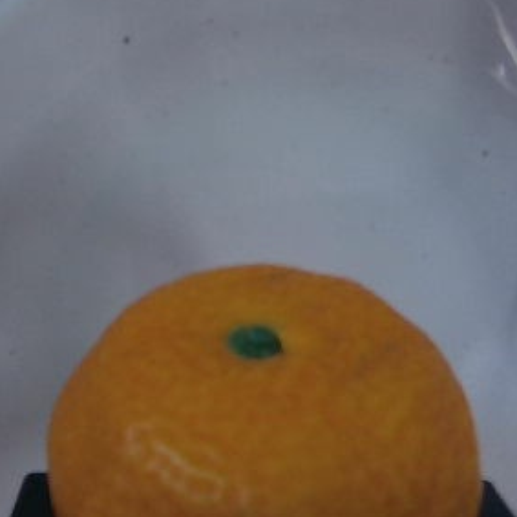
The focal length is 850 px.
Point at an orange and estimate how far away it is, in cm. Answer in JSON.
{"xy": [265, 477], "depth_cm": 10.9}
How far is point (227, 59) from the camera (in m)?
0.17
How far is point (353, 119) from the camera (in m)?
0.18
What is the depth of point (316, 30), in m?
0.17
